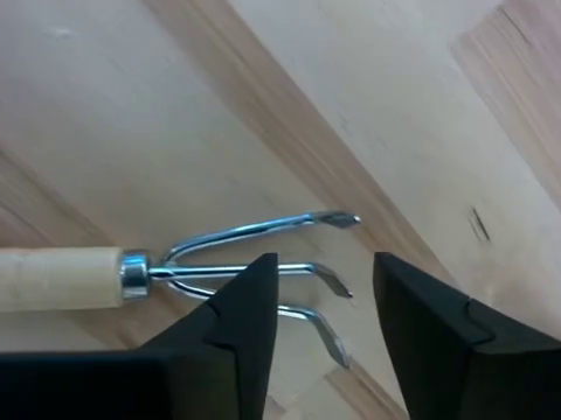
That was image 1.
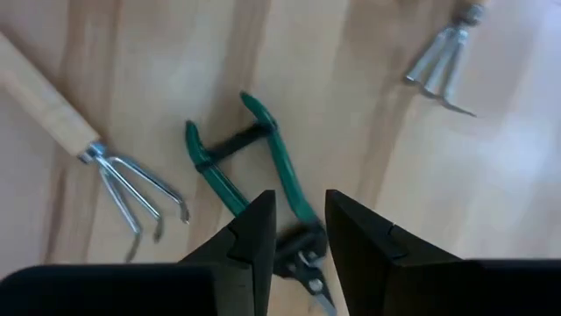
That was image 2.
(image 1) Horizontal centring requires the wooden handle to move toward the right.
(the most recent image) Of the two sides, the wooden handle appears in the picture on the left.
